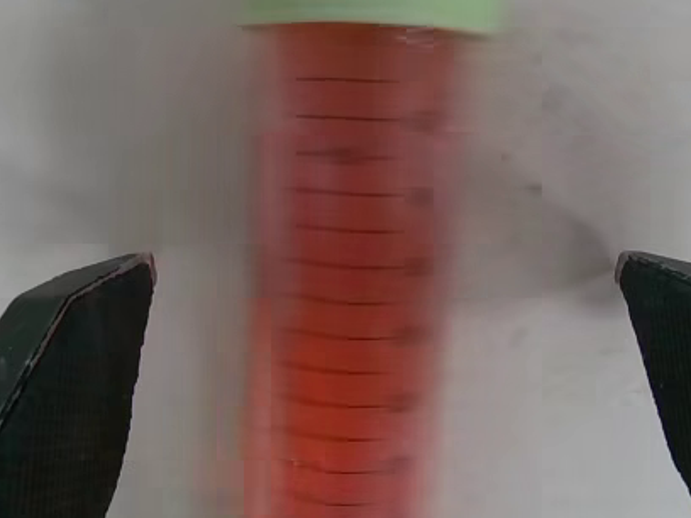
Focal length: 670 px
From where this photo was taken, how far away is the red tube located at (x=351, y=369)?
(a) 5 cm (b) 9 cm (c) 1 cm (d) 3 cm
Answer: b
Please report the distance between the lens and the spot at (x=342, y=5).
(a) 8 cm (b) 14 cm (c) 4 cm
Answer: a
Given the spot at (x=635, y=225) and the spot at (x=312, y=83), return the one closer to the camera.
(a) the spot at (x=635, y=225) (b) the spot at (x=312, y=83)
Answer: b
Measure how far the red tube located at (x=351, y=369) and the spot at (x=342, y=5) are from each other.
(a) 5 cm (b) 15 cm (c) 8 cm
Answer: a
How distant is the spot at (x=307, y=412) from the spot at (x=569, y=176)?
(a) 5 cm (b) 10 cm
Answer: a
Depth of the spot at (x=569, y=176) from the viewer?
(a) 10 cm (b) 18 cm
Answer: a
Estimate the camera's range to the spot at (x=287, y=508).
(a) 10 cm (b) 5 cm
Answer: a
